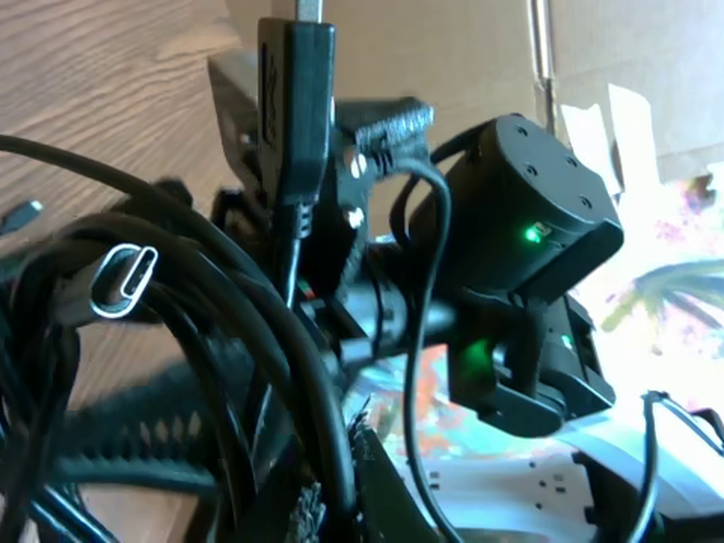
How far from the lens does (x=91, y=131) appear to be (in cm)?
42.4

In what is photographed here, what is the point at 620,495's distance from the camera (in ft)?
1.276

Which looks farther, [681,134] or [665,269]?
[665,269]

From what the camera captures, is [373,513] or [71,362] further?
[71,362]

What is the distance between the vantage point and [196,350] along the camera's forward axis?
0.123 m

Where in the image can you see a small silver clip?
(125, 278)

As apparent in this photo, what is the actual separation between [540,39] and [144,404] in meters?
0.760

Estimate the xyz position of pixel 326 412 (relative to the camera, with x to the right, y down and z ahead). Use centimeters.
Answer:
(-0.6, 2.3, 7.9)

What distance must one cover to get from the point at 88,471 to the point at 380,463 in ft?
0.347

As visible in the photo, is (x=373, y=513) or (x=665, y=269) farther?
(x=665, y=269)

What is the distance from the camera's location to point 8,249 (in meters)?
0.331

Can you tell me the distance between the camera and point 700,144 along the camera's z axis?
784 millimetres

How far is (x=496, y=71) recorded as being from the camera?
0.750 meters

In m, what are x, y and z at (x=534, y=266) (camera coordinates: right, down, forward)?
(0.071, -0.002, 0.206)

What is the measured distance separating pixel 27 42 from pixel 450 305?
392mm

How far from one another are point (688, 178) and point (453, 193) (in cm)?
81.1

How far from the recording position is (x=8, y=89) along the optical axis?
0.352m

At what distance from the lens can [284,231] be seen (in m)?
0.138
